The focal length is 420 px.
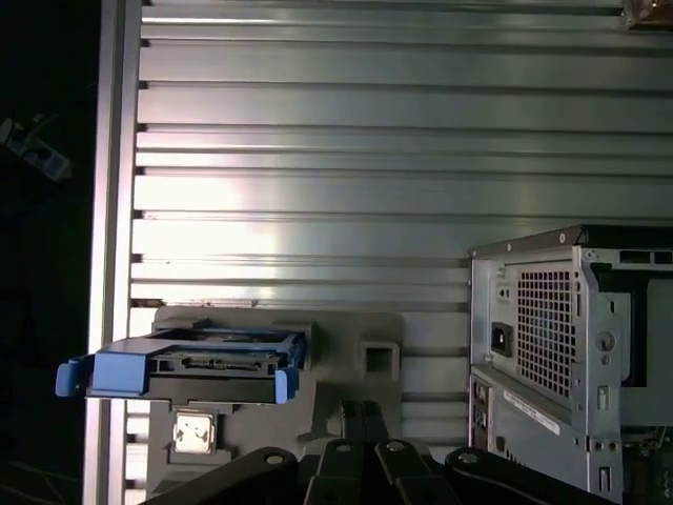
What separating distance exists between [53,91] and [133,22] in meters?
1.07

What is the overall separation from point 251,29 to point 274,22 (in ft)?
0.07

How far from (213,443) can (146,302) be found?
13.7cm

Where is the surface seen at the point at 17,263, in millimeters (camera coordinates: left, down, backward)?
(912, 15, -1174)

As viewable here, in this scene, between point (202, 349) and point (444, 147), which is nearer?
point (202, 349)

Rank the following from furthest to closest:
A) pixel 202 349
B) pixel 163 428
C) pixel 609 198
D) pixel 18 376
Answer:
1. pixel 18 376
2. pixel 609 198
3. pixel 163 428
4. pixel 202 349

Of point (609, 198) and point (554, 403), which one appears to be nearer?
point (554, 403)

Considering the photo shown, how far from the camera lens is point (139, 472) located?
36.2 centimetres

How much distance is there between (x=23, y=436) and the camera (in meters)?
1.17

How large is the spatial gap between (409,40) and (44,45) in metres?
1.31

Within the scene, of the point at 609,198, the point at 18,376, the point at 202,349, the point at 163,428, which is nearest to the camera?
the point at 202,349

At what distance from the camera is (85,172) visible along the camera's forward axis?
1.20 meters

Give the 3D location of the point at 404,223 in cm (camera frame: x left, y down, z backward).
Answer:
(-6.1, -3.1, -37.4)

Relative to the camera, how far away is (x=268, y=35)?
0.38m

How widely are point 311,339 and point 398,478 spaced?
9.30 inches

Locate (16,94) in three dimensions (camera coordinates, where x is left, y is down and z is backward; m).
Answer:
(0.928, -0.475, -1.192)

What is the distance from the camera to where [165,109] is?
37.7cm

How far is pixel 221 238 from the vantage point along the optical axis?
1.223ft

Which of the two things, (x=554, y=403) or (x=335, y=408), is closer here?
(x=554, y=403)

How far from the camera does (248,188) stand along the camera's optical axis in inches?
14.76

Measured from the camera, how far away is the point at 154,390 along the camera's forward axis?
21.2cm

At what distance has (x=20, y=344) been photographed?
117.0cm

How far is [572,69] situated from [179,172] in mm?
374
